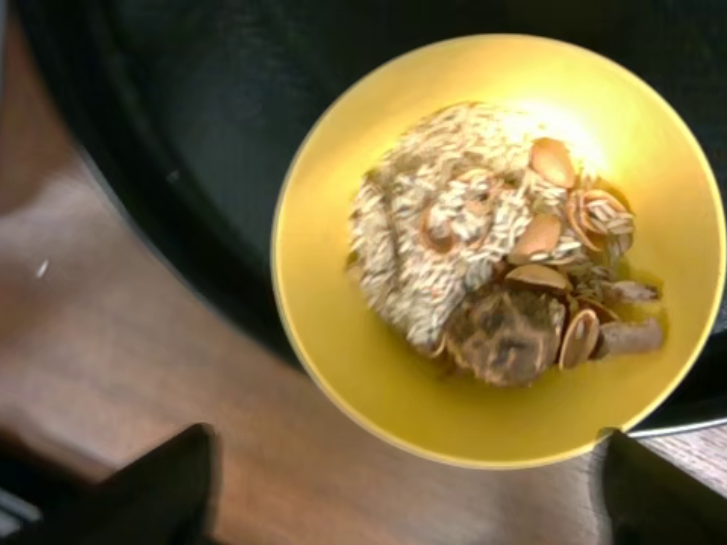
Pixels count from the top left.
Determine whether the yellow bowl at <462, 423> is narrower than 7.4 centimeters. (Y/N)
N
